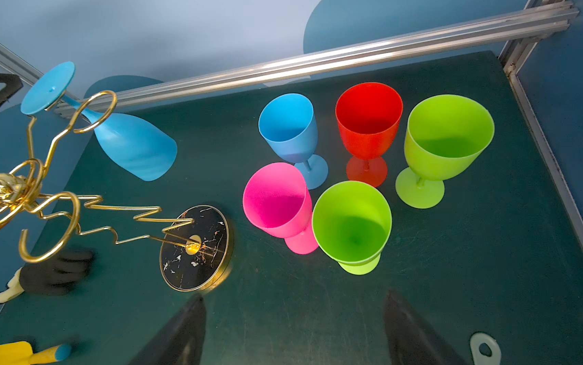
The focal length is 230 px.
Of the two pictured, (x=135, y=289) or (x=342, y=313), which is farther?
(x=135, y=289)

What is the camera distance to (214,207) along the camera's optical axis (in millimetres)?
508

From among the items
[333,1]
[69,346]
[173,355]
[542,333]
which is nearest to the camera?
[173,355]

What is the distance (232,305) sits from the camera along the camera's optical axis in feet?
1.362

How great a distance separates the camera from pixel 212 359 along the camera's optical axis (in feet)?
1.281

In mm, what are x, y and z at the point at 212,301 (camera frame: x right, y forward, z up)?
(-145, 428, -202)

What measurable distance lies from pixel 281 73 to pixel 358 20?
185 millimetres

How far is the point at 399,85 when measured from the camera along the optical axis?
1.626 feet

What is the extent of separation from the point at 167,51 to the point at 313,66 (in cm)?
36.6

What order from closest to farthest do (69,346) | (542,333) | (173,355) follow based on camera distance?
(173,355)
(542,333)
(69,346)

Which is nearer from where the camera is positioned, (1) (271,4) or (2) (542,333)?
(2) (542,333)

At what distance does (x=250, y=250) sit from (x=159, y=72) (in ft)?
1.703

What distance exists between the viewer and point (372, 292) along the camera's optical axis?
36.2cm

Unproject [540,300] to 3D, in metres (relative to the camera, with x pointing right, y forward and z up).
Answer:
(0.318, 0.305, -0.141)

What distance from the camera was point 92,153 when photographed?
28.78 inches

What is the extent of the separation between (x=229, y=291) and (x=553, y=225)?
1.661 feet

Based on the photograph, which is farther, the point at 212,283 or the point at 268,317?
the point at 212,283

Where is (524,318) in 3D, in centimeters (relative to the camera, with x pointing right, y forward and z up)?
(29.5, 30.4, -16.2)

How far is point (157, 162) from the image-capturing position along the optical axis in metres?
0.375

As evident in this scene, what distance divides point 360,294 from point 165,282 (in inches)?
14.87

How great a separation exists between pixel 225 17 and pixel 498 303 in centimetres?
64.9

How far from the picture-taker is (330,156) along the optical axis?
1.562 ft

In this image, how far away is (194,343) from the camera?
93mm
